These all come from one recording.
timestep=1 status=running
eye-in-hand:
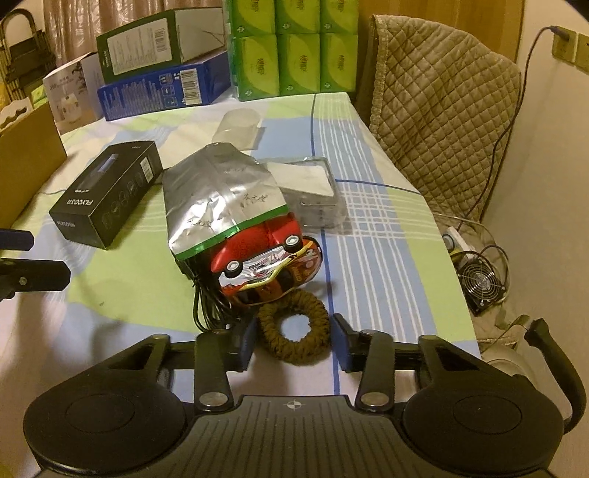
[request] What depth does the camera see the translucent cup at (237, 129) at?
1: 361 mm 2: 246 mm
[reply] 1
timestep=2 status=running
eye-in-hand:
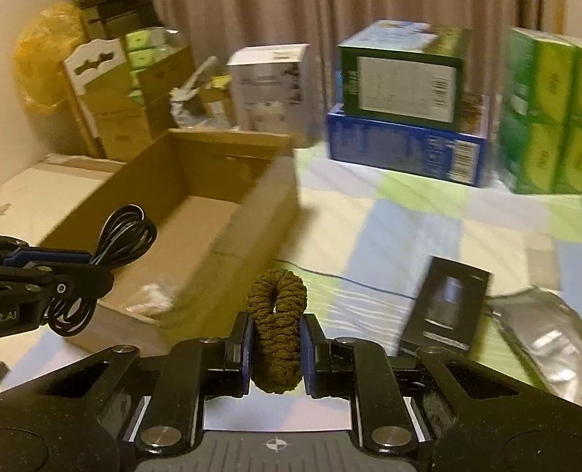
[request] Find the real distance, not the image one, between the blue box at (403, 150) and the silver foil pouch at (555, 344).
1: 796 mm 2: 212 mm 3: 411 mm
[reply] 3
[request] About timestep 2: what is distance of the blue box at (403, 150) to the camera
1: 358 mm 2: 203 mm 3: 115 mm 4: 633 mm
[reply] 4
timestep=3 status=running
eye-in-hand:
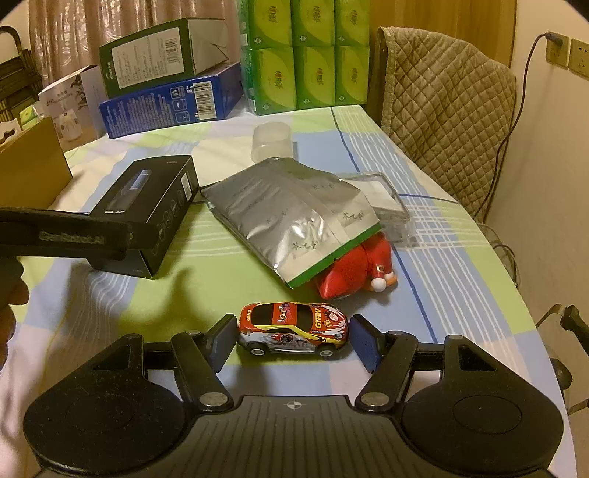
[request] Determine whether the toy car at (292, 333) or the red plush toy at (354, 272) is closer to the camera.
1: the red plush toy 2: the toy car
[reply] 2
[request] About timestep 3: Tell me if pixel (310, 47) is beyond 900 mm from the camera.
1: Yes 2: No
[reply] 2
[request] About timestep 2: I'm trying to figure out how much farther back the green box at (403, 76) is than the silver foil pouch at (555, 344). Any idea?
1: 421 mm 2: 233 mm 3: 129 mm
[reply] 2
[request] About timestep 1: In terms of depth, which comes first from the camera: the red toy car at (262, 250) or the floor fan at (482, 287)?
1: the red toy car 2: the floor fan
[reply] 1
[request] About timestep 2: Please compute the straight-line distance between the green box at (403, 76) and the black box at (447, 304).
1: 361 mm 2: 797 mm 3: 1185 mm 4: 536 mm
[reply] 1
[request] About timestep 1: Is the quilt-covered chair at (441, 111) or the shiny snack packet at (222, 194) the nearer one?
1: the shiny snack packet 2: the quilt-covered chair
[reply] 1
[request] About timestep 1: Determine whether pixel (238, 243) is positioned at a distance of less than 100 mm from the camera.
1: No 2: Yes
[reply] 1
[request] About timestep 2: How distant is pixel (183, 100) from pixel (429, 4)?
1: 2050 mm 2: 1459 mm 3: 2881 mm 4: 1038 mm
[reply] 4
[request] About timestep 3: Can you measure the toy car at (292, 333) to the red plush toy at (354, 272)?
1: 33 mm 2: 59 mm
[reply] 2
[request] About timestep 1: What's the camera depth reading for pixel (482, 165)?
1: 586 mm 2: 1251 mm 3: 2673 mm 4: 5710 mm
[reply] 1
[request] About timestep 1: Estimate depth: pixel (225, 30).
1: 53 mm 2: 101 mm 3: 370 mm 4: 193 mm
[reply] 3
